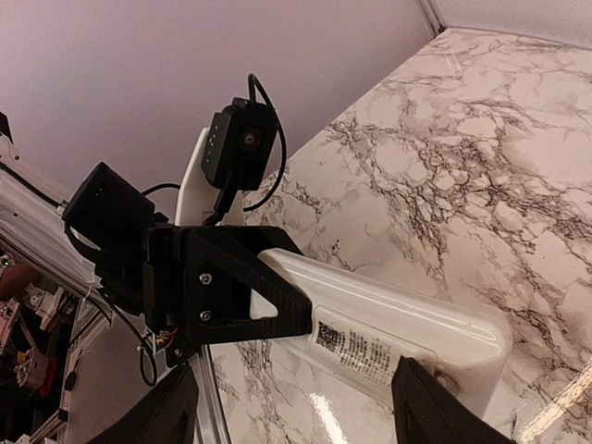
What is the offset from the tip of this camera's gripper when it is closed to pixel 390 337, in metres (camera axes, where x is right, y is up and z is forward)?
(0.034, 0.009, 0.011)

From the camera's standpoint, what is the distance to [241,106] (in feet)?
0.56

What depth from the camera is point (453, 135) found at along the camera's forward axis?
364 millimetres

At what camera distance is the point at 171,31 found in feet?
1.52

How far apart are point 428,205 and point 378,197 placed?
0.232 ft

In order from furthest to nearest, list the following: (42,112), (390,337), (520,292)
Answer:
(42,112) → (520,292) → (390,337)

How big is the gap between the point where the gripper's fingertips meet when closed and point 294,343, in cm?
5.0

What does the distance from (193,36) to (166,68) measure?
0.07 metres

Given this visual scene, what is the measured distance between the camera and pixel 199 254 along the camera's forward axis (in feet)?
0.53

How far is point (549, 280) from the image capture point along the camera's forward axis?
0.656ft

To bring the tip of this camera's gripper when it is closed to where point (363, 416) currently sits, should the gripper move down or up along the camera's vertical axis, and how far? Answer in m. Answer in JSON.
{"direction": "down", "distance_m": 0.118}

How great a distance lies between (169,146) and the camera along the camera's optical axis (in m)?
0.57

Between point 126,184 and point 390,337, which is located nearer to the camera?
point 390,337

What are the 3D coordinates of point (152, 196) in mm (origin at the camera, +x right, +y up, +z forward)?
(-271, 46, 594)

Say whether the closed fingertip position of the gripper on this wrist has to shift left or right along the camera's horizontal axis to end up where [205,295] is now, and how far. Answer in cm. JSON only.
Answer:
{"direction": "left", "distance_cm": 4.7}

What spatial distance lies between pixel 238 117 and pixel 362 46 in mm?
545

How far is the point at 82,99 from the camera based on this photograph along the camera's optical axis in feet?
1.53

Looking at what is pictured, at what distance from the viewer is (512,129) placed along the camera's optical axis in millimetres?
308

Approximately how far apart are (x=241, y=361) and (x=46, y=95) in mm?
556

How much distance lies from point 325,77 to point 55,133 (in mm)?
539

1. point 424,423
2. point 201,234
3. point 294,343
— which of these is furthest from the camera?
point 201,234

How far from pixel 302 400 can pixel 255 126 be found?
0.25 metres

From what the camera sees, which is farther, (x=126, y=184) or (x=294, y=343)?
(x=126, y=184)

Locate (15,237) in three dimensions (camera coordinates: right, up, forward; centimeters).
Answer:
(-58.9, -3.8, 51.0)

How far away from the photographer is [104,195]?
0.666ft

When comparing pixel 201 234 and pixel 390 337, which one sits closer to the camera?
pixel 390 337

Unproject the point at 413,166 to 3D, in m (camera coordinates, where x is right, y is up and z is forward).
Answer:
(0.158, 0.068, 0.378)
